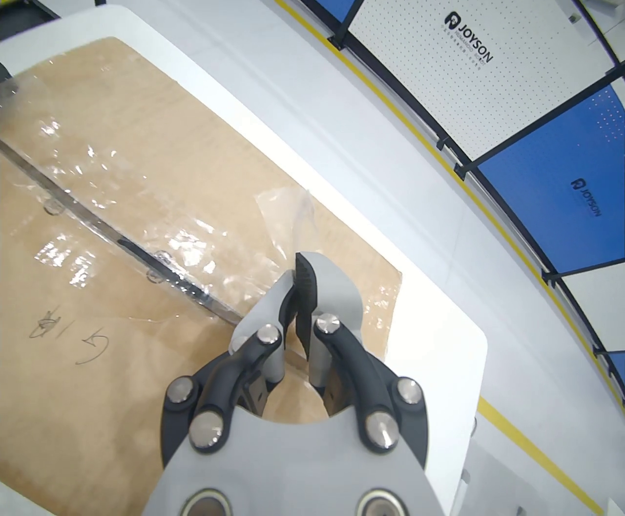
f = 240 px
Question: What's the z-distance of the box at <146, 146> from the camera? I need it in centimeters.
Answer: Approx. 15.4 cm

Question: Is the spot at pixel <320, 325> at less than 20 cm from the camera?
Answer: Yes

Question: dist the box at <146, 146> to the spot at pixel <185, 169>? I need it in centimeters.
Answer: Approx. 2.9 cm

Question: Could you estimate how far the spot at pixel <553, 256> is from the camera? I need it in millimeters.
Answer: Approx. 2114 mm

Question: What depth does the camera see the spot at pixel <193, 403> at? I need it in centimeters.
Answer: Approx. 6.3 cm

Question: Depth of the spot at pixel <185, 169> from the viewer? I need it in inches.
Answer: Approx. 6.3 in

